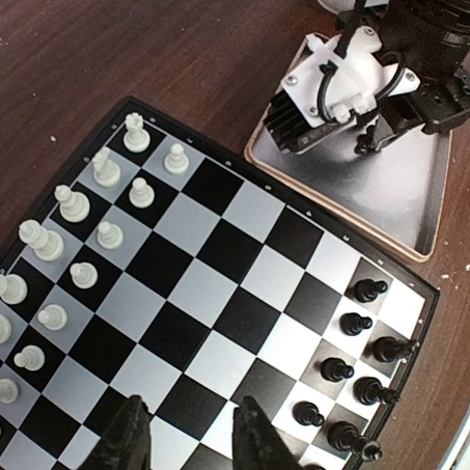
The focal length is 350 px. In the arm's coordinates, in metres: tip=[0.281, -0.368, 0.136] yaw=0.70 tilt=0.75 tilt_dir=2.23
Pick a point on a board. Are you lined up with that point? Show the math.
Board: pixel (216, 306)
Where the gripper would land if lowered vertically: (184, 378)
Gap right in the picture ~ 0.019 m
Gap up in the picture ~ 0.044 m
Picture right, in the arm's axes = (cos(yaw), sin(yaw)) = (cos(0.70), sin(0.70)) = (0.765, 0.644)
Picture up, in the arm's axes = (-sin(yaw), cos(yaw)) = (-0.644, 0.765)
Move = gap right * picture right + gap up * picture up = 0.019 * (0.765, 0.644) + 0.044 * (-0.644, 0.765) = (-0.014, 0.046) m
Target = tip + move = (0.281, -0.368) + (-0.014, 0.046) = (0.267, -0.322) m
Distance to move = sqrt((-0.014)**2 + 0.046**2) = 0.048 m
Lined up (within 0.02 m)? 0.048 >= 0.02, so no
